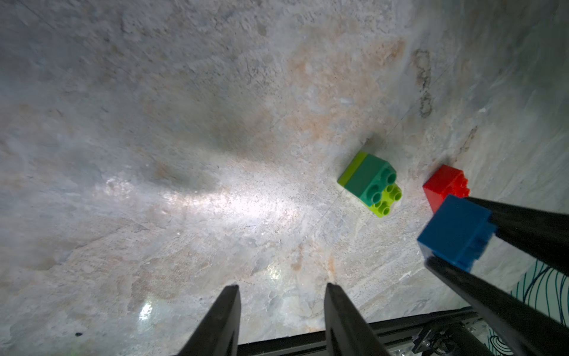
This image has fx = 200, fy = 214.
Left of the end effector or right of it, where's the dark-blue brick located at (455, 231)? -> Right, as far as I can tell.
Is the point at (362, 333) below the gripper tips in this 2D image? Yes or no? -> Yes.
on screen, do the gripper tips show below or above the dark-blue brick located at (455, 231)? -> In the photo, the gripper tips are below the dark-blue brick located at (455, 231).
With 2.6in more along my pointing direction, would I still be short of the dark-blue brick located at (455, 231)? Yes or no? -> No
